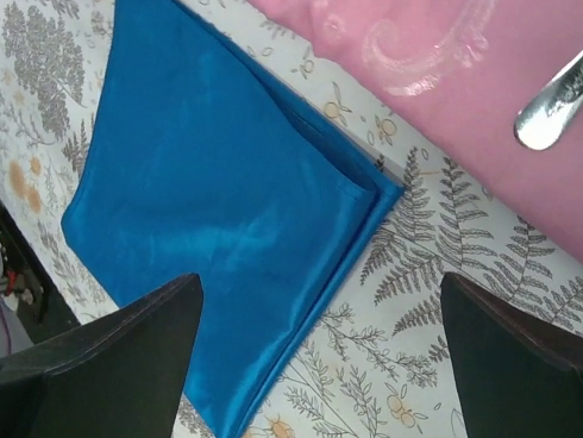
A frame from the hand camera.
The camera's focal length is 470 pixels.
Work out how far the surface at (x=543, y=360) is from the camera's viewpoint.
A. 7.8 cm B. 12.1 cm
A
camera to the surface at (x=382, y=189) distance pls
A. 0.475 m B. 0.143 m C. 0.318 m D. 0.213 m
D
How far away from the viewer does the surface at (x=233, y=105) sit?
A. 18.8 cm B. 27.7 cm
B
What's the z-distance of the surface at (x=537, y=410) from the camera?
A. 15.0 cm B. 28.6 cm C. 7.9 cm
C
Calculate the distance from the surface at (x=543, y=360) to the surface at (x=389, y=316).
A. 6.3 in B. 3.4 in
A
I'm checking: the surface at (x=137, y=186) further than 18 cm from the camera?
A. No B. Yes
B
